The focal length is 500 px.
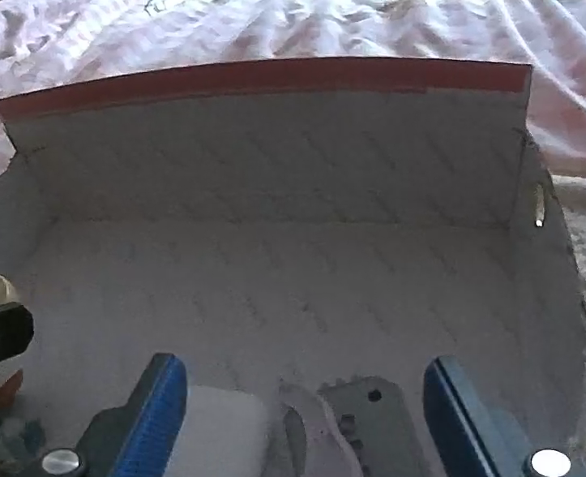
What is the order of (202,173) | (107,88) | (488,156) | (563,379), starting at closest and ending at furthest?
(563,379) → (488,156) → (107,88) → (202,173)

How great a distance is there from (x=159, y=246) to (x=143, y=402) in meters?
0.173

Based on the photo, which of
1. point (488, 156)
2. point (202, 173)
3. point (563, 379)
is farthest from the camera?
point (202, 173)

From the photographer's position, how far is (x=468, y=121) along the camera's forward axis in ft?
0.621

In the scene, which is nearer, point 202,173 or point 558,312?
point 558,312

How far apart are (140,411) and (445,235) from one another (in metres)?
0.176

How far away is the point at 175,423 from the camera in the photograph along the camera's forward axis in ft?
0.342

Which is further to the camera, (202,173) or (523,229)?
(202,173)

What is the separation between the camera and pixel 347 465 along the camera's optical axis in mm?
151

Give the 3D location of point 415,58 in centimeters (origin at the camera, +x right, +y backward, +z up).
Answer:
(4.7, -17.8, 6.9)

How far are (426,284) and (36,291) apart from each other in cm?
20.6

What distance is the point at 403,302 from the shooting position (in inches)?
8.13

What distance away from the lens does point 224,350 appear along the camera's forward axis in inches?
8.04

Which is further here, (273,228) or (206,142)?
(273,228)

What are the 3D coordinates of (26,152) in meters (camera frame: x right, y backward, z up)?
(-0.158, -0.260, 0.051)

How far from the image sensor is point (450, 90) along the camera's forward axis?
0.182 meters

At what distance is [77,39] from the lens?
0.660 meters

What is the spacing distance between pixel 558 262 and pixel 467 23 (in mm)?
330

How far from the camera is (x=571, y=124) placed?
0.290m

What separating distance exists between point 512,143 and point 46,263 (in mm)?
255

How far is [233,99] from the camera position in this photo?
21.1 cm

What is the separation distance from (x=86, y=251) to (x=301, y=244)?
0.126 meters

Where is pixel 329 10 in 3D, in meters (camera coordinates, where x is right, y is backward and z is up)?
(0.036, -0.464, 0.231)
